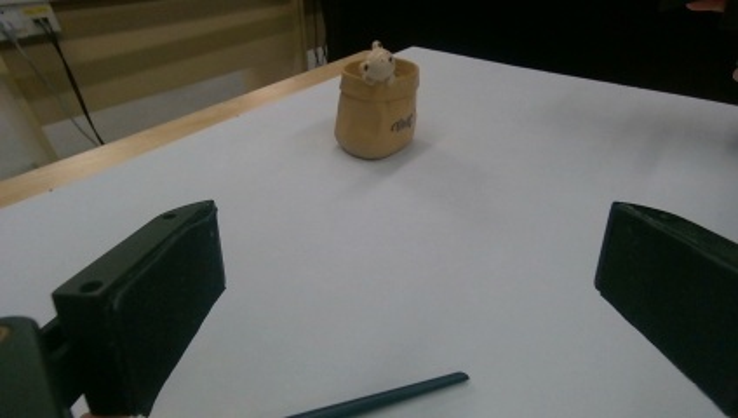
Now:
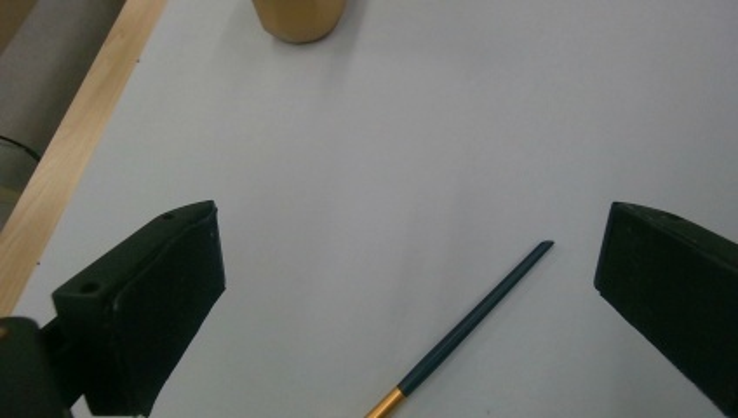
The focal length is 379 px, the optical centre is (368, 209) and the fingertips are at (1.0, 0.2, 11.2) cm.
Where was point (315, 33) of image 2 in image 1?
[369, 153]
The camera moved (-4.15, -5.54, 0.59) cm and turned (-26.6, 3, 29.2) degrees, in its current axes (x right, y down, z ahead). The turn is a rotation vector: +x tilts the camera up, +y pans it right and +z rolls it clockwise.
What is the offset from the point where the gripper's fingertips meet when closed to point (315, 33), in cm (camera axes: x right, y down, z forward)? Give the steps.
In image 1: (369, 153)
Lens distortion: small
Without the rotation = (369, 153) rotated by (26.6, -3, -29.2) degrees = (264, -33)
Parallax in y = -33 - 33 = -66 px
Pixels from centre = -33 - 209 = -242 px
Depth = (focal length * move down - pixels from centre * move ahead) / parallax = (379 * (-5.54) - (-242) * 0.59) / (-66) = (-2099.66 - (-142.78)) / (-66) = -1956.88 / (-66) = 29.6 cm
Right of the camera = (x - centre x) * depth / focal length = (315 - 368) * 29.6 / 379 = -4.1 cm
Down from the camera = (y - centre y) * depth / focal length = (33 - 209) * 29.6 / 379 = -13.7 cm
From the fingertips = (right, down, depth) - fingertips = (-4.1, -13.7, 29.6) - (1.0, 0.2, 11.2) = (-5.1, -13.9, 18.4) cm
Is that point where the fingertips would close? no
